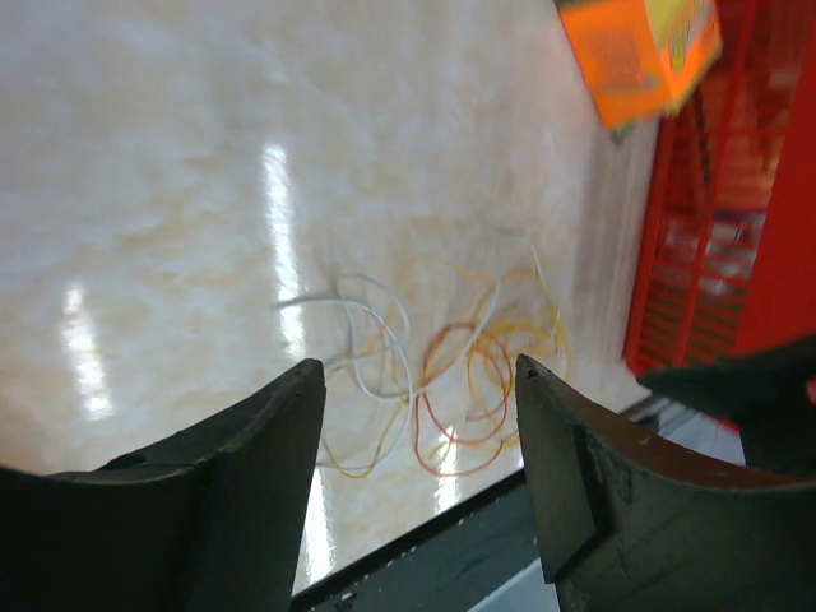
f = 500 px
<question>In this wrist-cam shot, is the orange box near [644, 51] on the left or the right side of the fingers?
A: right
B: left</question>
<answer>A</answer>
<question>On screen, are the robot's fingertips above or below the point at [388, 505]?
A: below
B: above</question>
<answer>B</answer>
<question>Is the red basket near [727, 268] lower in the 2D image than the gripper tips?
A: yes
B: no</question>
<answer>B</answer>
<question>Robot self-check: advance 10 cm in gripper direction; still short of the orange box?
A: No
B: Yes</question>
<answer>B</answer>
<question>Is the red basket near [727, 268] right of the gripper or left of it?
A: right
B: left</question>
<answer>A</answer>
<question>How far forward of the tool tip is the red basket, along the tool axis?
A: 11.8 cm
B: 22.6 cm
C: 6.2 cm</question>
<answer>B</answer>
